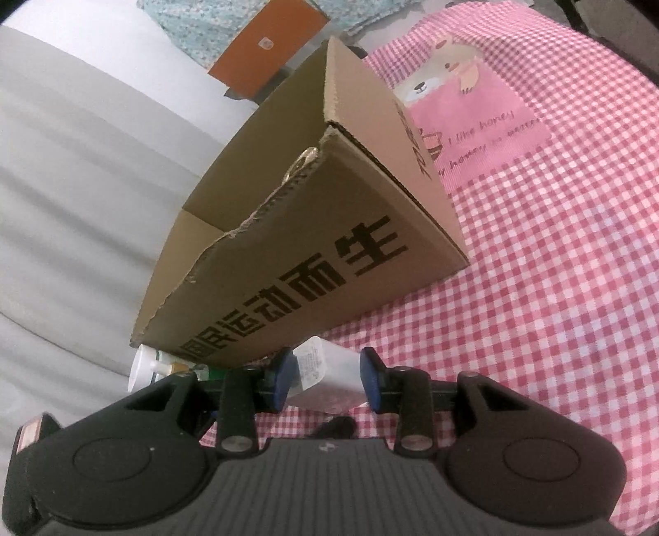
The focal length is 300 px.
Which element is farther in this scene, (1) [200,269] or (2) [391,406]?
(1) [200,269]

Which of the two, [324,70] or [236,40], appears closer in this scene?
[324,70]

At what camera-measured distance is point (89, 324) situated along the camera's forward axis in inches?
34.91

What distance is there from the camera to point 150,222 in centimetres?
116.8

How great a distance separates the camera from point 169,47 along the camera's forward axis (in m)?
1.187

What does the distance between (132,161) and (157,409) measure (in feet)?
4.850

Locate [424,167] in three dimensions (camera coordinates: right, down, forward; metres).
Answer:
(0.059, -0.069, 0.176)

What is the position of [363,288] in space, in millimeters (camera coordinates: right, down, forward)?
(20, 5, 176)

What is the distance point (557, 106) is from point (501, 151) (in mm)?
59

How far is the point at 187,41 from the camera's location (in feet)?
3.965

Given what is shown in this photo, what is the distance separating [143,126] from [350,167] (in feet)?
4.921

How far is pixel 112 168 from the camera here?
3.484 feet

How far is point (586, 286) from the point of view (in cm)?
10.3

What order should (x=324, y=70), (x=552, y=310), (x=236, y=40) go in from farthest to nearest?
(x=236, y=40) > (x=324, y=70) > (x=552, y=310)

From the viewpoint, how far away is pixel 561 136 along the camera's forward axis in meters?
0.135

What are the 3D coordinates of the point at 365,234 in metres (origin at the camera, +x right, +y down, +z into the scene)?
(0.017, -0.020, 0.139)

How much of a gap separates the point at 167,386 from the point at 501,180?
0.652 feet

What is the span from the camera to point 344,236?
14.0cm

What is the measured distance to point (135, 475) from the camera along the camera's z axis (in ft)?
0.135

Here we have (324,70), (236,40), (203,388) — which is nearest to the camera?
(203,388)

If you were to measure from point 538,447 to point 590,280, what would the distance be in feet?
0.327

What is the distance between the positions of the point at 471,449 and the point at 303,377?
8.5cm

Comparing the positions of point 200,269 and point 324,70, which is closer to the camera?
point 200,269
